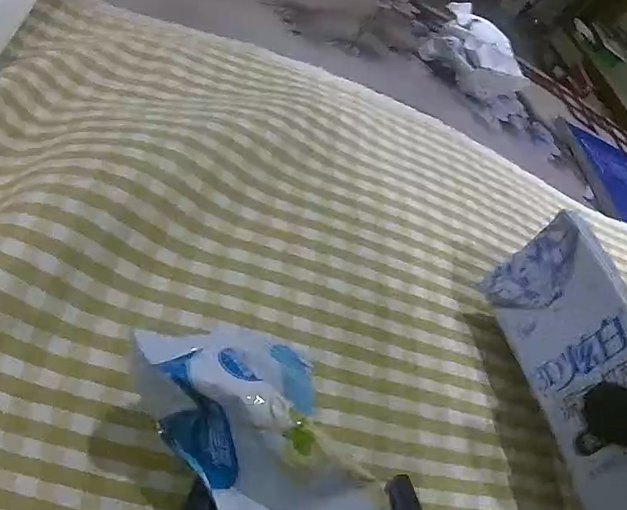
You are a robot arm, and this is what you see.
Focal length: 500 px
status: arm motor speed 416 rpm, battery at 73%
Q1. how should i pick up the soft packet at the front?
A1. pinch it gently by a fold

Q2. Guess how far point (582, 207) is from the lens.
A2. 32 cm

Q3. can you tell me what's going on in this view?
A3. there's a table covered with a checked cloth, with a crumpled plastic packet near the gripper and a printed box standing off to the right. past the edge of the cloth, the background looks cluttered, with some crumpled white stuff and something blue.

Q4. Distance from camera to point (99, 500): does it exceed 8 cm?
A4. yep

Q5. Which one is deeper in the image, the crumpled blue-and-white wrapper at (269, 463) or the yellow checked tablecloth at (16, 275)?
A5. the yellow checked tablecloth

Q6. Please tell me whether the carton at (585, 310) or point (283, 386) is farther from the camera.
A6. the carton at (585, 310)

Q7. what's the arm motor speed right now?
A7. the arm motor speed is 416 rpm.

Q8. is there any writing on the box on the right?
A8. yes, there is

